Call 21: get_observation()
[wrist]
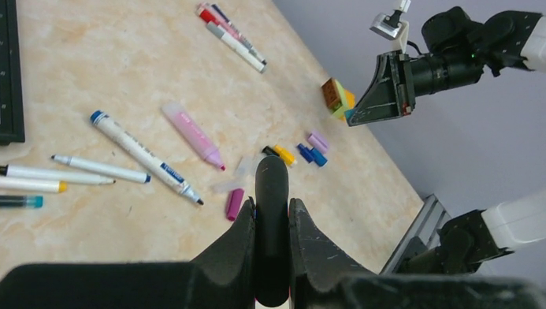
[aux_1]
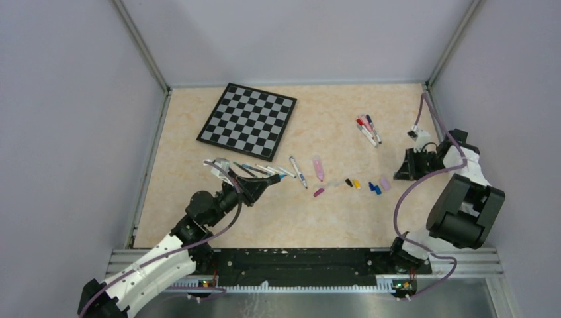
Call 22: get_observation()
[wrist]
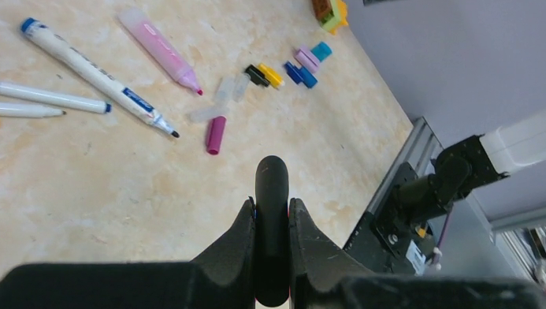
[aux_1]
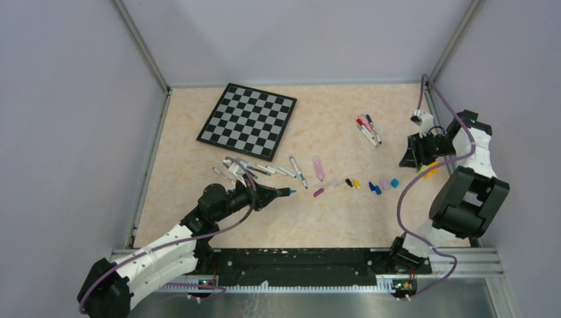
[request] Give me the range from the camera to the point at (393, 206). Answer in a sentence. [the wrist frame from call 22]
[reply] The camera depth at the point at (393, 206) is 49.4 cm.
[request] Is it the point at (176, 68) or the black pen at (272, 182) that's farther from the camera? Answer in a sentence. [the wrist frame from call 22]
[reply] Out of the point at (176, 68) and the black pen at (272, 182), the one further from the camera is the point at (176, 68).
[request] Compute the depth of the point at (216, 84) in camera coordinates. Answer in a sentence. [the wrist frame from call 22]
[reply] In camera coordinates, the point at (216, 84) has a depth of 37.5 cm.
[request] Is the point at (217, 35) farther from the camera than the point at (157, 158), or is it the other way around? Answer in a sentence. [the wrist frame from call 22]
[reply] From the camera's viewpoint, the farther of the point at (217, 35) and the point at (157, 158) is the point at (217, 35).
